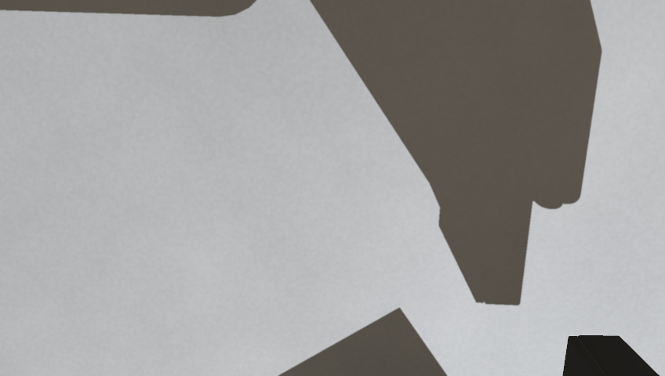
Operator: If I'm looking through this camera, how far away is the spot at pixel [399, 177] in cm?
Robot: 10
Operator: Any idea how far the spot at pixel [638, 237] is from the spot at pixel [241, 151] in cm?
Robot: 7
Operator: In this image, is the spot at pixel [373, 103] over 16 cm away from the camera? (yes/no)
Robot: no
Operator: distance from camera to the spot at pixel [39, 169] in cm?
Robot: 10
